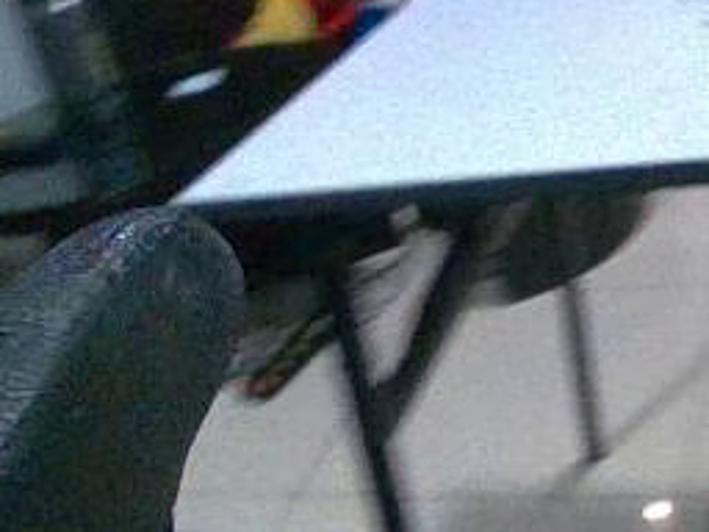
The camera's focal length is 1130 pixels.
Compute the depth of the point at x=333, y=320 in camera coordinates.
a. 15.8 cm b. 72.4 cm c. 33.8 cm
b
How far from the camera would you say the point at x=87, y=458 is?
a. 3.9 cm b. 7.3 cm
b
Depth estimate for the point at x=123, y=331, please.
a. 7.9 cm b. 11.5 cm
a
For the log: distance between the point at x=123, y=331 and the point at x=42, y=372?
0.8 cm
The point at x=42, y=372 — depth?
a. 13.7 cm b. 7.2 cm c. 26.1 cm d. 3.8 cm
b
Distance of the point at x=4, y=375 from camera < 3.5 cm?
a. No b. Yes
a
